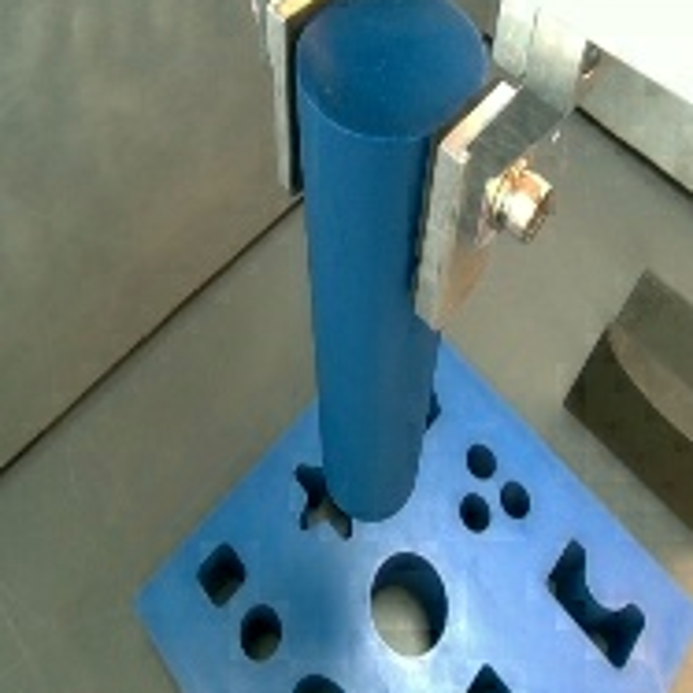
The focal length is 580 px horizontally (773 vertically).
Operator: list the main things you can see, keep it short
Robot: gripper jaws, blue cylinder, board with holes, dark block, grey surface
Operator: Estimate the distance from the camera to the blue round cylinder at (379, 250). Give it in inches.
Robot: I'd estimate 5.1 inches.
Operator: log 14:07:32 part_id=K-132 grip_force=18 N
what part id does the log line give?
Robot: the part id in the log is K-132.
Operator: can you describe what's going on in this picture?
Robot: a gripper with metal jaws is holding a blue cylinder upright above a blue board with variously shaped holes cut in it. the board lies on a grey surface, and a dark block sits off to the right.
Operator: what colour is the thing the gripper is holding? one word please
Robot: blue
